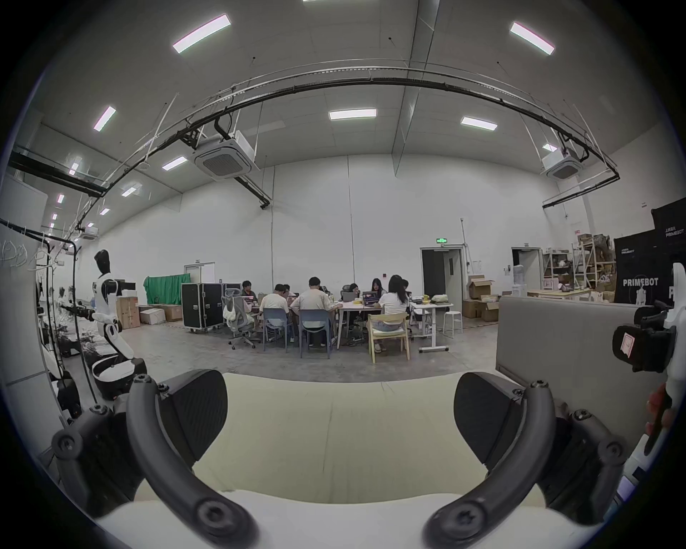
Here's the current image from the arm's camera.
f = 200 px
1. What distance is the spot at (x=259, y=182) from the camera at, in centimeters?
643.1 cm
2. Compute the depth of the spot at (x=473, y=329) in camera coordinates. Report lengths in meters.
3.876 m
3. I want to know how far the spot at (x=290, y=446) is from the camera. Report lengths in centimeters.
61.1 cm
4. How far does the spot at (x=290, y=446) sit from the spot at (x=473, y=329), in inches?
180.1 in
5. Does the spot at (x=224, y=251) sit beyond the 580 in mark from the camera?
no
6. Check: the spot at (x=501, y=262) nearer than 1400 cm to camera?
yes
